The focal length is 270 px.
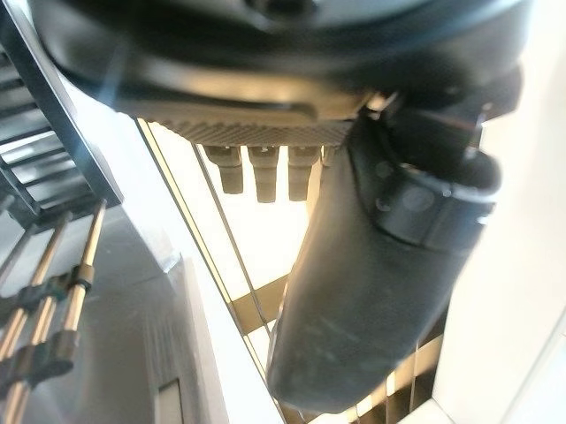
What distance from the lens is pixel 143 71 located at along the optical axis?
5.1cm

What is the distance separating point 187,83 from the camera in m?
0.052

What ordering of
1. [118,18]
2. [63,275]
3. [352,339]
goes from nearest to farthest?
[118,18], [352,339], [63,275]

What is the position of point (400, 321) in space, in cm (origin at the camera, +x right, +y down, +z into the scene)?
(2.7, 2.5, 6.8)

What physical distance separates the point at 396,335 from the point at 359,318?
1.1 centimetres

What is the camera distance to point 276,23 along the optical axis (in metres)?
0.044

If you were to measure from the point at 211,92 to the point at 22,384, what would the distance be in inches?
7.42

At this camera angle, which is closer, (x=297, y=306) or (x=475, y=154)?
(x=475, y=154)

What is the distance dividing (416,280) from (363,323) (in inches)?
0.72

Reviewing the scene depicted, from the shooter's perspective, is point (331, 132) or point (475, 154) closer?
point (475, 154)

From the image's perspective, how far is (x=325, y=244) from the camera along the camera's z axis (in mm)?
67

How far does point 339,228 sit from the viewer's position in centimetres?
6.4

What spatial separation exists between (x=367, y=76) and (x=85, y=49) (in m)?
0.052

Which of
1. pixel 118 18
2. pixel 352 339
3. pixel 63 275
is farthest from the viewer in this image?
pixel 63 275

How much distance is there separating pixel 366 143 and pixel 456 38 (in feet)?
0.072

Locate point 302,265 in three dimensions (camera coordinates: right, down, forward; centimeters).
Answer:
(0.2, 1.2, 7.5)

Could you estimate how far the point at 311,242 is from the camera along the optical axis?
0.071 metres

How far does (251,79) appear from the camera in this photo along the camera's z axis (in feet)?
0.167

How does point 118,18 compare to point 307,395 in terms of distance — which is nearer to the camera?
point 118,18

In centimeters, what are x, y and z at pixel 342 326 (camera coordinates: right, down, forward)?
(1.3, 2.8, 7.2)

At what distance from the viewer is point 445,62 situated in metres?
0.046

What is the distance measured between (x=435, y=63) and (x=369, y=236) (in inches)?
1.37

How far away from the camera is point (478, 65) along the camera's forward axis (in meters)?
0.047
